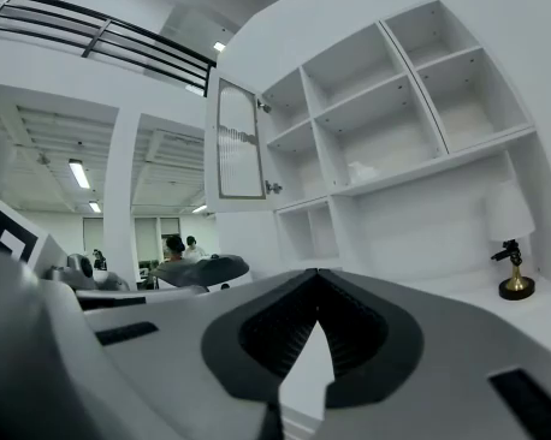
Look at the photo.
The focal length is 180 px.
The shelf @ [394, 129] is how far from the camera?
[a] 333 mm [b] 624 mm
Answer: [b]
The tissues @ [361, 171] is how far from the camera?
[a] 574 mm [b] 262 mm
Answer: [a]
The spot at pixel [213, 47] is how far from the camera?
[a] 3094 mm [b] 7863 mm [c] 4932 mm
Answer: [a]
The spot at pixel [418, 259] is how far from the camera?
[a] 628 mm [b] 370 mm
Answer: [a]
